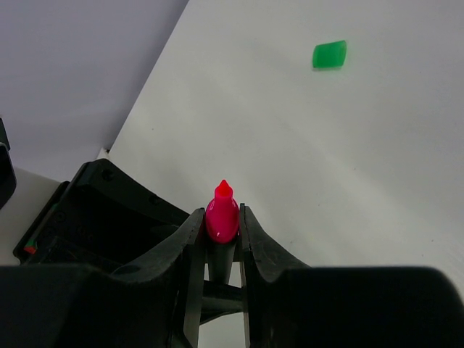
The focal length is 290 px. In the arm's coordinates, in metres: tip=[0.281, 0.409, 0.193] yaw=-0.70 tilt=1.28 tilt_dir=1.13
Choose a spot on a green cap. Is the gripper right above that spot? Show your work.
Green cap: pixel (330, 54)
Spot straight below the gripper: (340, 236)
Gap right in the picture ≈ 0.022 m, after correcting for the viewing angle (in raw pixels, the point is left of the landing spot)
Gap up in the picture ≈ 0.178 m
Picture right, in the arm's axes = (cos(yaw), sin(yaw)) = (cos(-0.70), sin(-0.70)) = (0.765, -0.644)
Picture up, in the arm's axes = (-sin(yaw), cos(yaw)) = (0.644, 0.765)
Move = gap right × picture right + gap up × picture up = 0.022 × (0.765, -0.644) + 0.178 × (0.644, 0.765) = (0.131, 0.122) m
Target = tip + move = (0.281, 0.409) + (0.131, 0.122) = (0.412, 0.531) m
Distance to move = √(0.131² + 0.122²) = 0.179 m
Lined up (within 0.02 m)? 0.179 ≥ 0.02, so no
